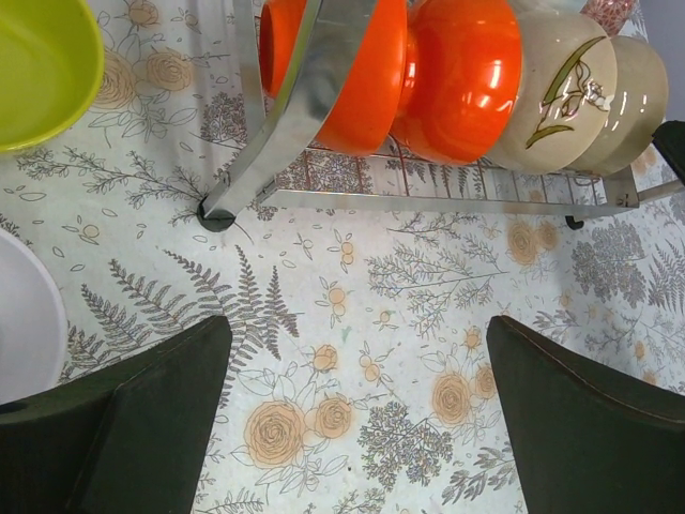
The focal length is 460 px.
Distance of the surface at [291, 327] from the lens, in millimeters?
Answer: 306 millimeters.
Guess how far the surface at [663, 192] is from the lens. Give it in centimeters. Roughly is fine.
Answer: 39 centimeters.
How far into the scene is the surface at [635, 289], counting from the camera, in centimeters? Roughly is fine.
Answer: 52 centimeters.
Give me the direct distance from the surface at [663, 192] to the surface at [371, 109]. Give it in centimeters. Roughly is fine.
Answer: 31 centimeters.
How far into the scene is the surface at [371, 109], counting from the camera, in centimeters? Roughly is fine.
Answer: 23 centimeters.
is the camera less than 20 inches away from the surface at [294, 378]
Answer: Yes.
